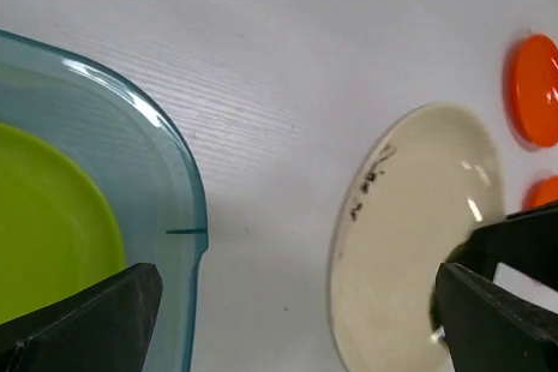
**Question:** Which side edge, left or right, would the lime-green plate seen at (24,233) leave the frame through if it took the longest horizontal path out?
**Answer:** Right.

**Question:** Which vertical edge of the frame is not the closest one to the lime-green plate seen at (24,233), left or right?
**Answer:** Right.

**Question:** Would you be wrong to say the cream plate seen at (426,185) is in neither the centre nor the left of the picture?
**Answer:** No.

